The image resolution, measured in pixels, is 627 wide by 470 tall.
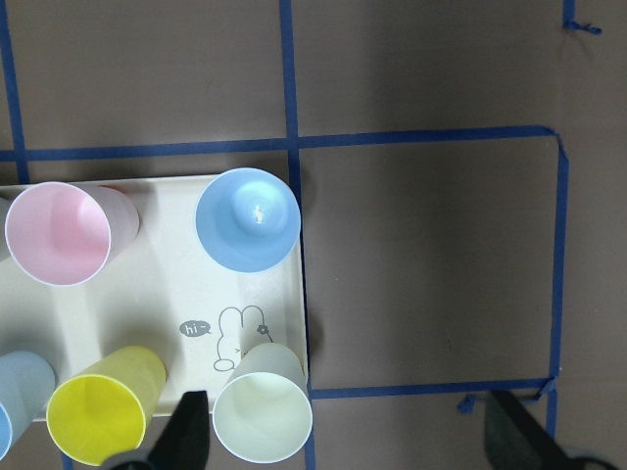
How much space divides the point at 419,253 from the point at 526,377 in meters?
0.164

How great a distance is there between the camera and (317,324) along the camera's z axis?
1.404 feet

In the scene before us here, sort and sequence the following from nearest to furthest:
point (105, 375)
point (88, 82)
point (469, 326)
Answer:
point (105, 375)
point (88, 82)
point (469, 326)

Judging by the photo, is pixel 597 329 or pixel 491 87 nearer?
pixel 491 87

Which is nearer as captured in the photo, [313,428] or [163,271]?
[163,271]

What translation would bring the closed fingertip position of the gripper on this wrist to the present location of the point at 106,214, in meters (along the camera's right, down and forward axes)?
(-0.162, -0.073, 0.164)

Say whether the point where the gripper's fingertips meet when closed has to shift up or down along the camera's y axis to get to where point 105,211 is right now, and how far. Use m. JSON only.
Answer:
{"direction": "up", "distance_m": 0.076}

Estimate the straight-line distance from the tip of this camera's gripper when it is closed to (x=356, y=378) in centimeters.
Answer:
28.9

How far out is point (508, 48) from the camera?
1.269ft

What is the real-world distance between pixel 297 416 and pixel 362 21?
1.105ft

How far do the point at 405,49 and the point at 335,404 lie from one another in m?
0.332

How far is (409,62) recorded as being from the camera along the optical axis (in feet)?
1.273

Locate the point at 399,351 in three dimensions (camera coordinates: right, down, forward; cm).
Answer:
(7.9, 10.9, 43.3)

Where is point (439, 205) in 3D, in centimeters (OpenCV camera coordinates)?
(11.1, -2.9, 40.9)

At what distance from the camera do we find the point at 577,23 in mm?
383

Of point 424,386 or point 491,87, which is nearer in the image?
point 491,87

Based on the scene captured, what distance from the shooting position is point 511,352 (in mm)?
434

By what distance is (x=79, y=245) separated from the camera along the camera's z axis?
1.263ft

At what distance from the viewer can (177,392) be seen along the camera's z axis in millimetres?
436

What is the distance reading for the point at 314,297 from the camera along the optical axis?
42.3 centimetres

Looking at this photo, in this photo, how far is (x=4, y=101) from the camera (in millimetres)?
389

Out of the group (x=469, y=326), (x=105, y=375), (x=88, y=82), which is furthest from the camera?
(x=469, y=326)

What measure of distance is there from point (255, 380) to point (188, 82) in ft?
0.908

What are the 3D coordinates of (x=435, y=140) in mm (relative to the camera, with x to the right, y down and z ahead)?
(105, -85, 399)

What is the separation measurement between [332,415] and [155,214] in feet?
0.834

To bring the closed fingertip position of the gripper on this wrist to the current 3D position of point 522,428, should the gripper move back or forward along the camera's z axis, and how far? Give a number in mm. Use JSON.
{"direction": "back", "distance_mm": 40}

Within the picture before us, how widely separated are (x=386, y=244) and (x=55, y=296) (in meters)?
0.307
